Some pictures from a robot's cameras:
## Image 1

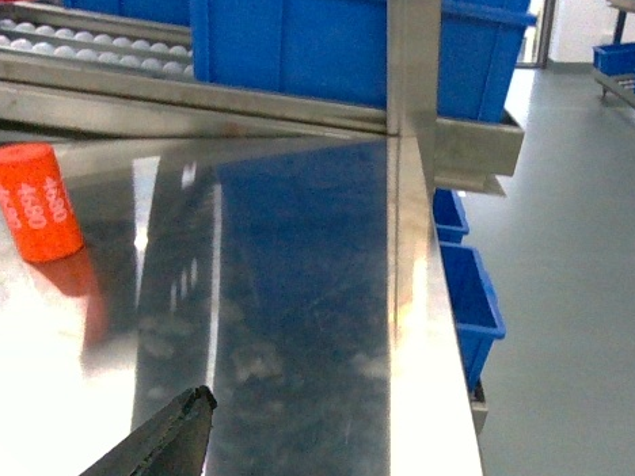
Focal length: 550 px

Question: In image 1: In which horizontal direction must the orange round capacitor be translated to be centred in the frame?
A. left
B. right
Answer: B

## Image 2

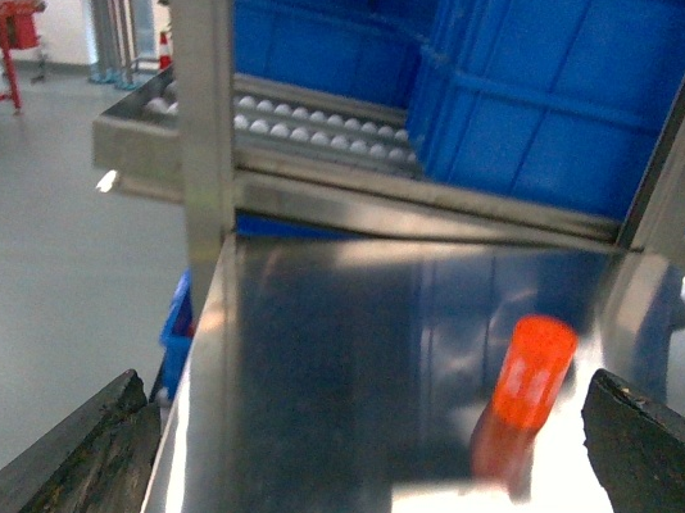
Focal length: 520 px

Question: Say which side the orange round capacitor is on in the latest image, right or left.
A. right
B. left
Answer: A

